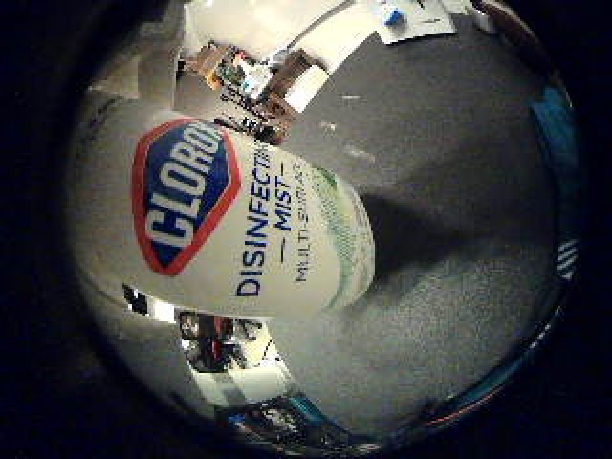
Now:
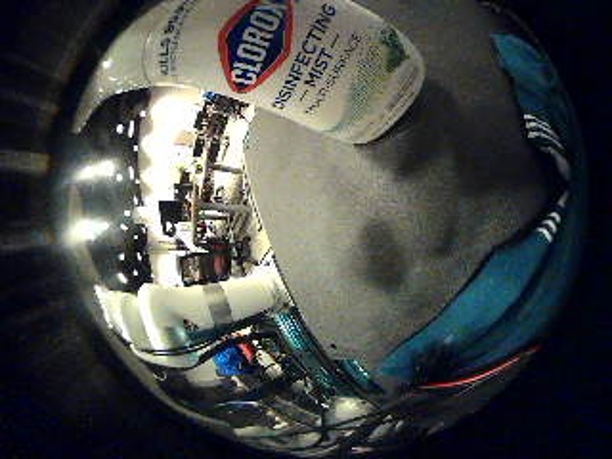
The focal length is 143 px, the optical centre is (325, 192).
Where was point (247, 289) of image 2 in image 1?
[259, 382]
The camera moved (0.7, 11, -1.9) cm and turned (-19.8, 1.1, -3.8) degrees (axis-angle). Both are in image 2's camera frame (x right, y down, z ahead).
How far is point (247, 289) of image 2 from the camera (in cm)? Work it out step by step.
In image 1: (259, 382)
Lens distortion: too large to triangulate
Depth by eye ≈ 25.3 cm
